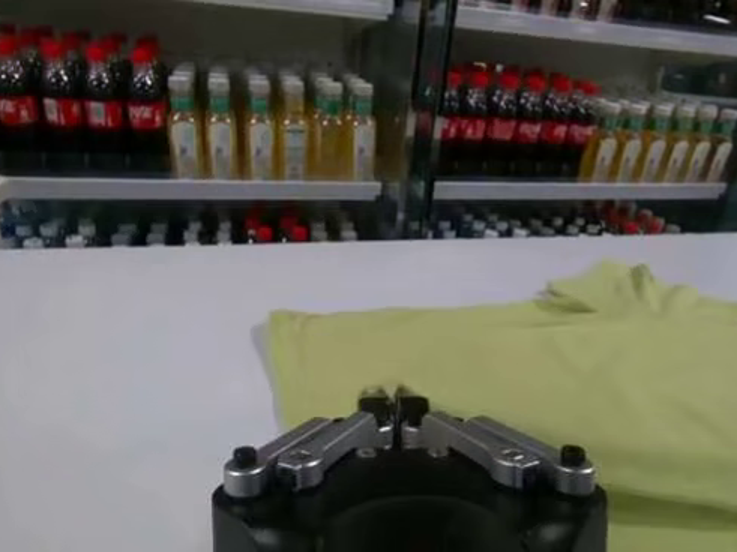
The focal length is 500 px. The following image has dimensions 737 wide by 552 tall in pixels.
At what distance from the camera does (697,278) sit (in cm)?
57.5

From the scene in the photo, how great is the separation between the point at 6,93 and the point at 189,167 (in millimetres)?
317

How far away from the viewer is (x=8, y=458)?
0.857ft

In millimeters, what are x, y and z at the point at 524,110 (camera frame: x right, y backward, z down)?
(355, -1132, -376)

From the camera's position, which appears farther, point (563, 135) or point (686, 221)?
point (686, 221)

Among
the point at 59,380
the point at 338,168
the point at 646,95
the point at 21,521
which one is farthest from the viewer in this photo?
the point at 646,95

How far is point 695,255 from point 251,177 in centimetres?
78.3

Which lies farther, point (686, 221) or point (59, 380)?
point (686, 221)

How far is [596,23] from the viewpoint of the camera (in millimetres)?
1069

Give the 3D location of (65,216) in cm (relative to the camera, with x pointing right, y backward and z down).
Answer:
(-67.0, -108.0, -13.1)

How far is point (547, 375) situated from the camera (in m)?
0.37

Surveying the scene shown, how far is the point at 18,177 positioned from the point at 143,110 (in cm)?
24.9

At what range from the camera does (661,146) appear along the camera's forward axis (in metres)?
1.26

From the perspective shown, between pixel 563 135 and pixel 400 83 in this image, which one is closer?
pixel 400 83

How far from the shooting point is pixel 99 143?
0.92 m

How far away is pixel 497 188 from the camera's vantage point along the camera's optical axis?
45.19 inches

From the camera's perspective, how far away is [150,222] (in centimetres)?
116.2

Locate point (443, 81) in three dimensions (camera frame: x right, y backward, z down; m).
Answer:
(0.142, -0.942, -0.367)

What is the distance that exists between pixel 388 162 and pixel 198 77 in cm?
42.4

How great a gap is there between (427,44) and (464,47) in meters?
0.46

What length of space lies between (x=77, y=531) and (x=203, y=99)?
88.9 cm

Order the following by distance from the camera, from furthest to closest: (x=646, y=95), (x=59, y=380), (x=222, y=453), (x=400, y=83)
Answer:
1. (x=646, y=95)
2. (x=400, y=83)
3. (x=59, y=380)
4. (x=222, y=453)

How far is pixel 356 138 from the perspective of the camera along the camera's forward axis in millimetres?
1045
